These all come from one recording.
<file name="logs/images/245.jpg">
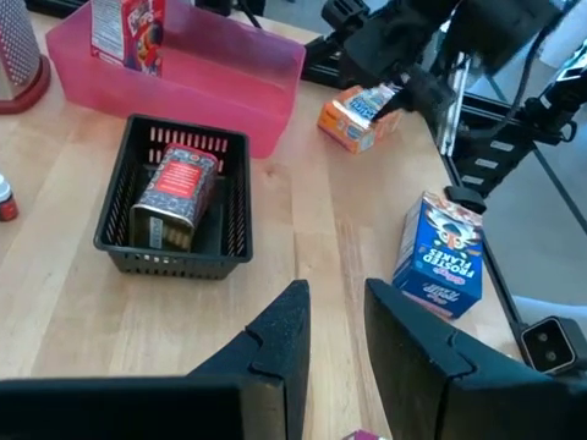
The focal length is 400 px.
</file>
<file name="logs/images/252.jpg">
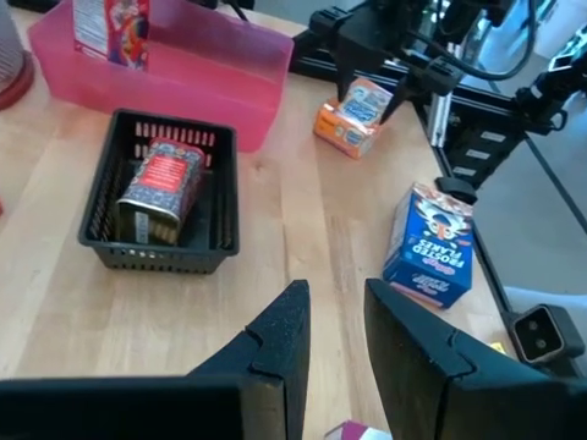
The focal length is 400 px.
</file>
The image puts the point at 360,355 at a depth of 331 mm.
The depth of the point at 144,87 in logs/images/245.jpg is 398 mm.
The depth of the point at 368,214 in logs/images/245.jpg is 449 mm.
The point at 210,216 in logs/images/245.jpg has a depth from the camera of 379 mm.
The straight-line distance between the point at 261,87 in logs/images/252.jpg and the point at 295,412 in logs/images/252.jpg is 513 mm.
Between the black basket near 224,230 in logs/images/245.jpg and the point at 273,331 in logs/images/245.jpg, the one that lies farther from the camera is the black basket near 224,230 in logs/images/245.jpg.
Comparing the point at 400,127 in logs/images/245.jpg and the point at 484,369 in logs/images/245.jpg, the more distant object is the point at 400,127 in logs/images/245.jpg.
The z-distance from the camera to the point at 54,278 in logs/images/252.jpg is 300 mm.
